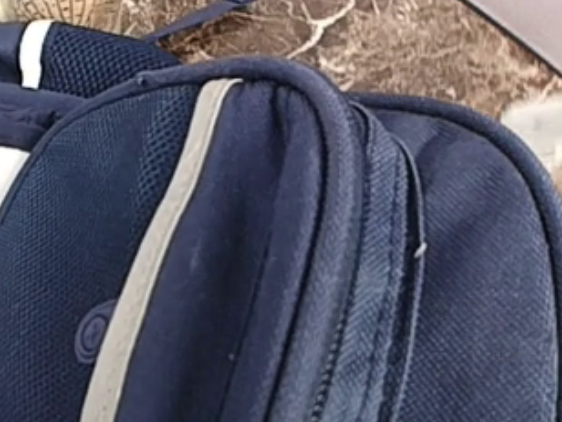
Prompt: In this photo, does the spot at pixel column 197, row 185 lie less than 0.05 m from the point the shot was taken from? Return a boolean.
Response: False

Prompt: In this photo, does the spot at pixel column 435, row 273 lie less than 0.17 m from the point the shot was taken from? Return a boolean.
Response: True

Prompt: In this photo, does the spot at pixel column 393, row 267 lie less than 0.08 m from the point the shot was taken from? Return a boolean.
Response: False

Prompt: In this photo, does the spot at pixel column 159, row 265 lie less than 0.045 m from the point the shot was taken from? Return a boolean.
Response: False

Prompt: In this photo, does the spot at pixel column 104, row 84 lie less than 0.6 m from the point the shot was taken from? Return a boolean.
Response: True

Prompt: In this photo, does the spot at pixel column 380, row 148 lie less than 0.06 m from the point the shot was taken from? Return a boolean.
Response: False

